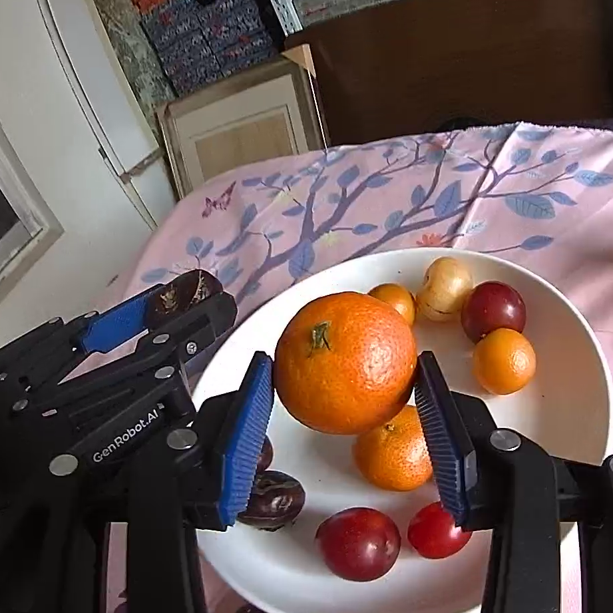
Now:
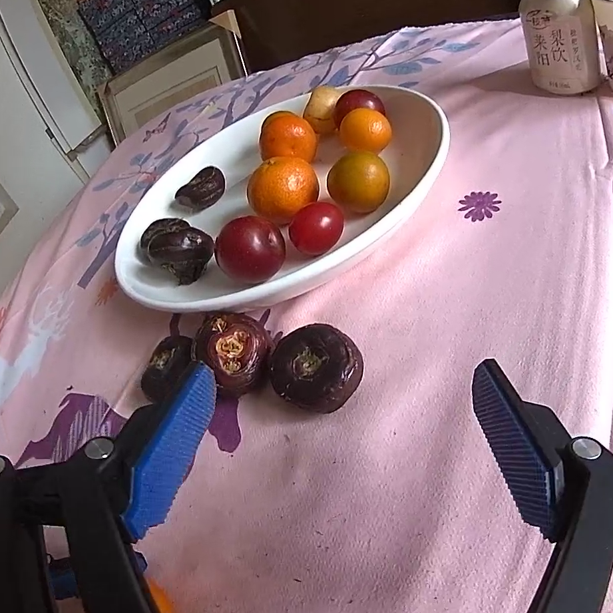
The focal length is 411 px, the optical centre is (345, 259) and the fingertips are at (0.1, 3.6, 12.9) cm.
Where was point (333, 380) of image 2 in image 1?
out of view
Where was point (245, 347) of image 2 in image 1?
out of view
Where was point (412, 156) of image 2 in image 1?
[557, 405]
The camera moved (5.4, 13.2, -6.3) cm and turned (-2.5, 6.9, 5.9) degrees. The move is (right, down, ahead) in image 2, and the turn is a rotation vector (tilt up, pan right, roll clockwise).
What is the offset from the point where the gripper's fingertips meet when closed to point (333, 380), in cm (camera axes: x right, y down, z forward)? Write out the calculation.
Same point in image 1: out of view, so can't triangulate
Depth ≈ 16.1 cm
Right of the camera ≈ -0.5 cm
Down from the camera ≈ 4.9 cm
From the fingertips = (right, down, depth) − fingertips = (-0.5, 4.9, 16.1) − (0.1, 3.6, 12.9) = (-0.6, 1.3, 3.2) cm
Between the fingers? no
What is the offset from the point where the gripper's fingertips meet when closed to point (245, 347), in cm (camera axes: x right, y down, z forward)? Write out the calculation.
Same point in image 1: out of view, so can't triangulate
Depth ≈ 18.6 cm
Right of the camera ≈ -4.7 cm
Down from the camera ≈ 4.2 cm
From the fingertips = (right, down, depth) − fingertips = (-4.7, 4.2, 18.6) − (0.1, 3.6, 12.9) = (-4.8, 0.6, 5.7) cm
Between the fingers? no
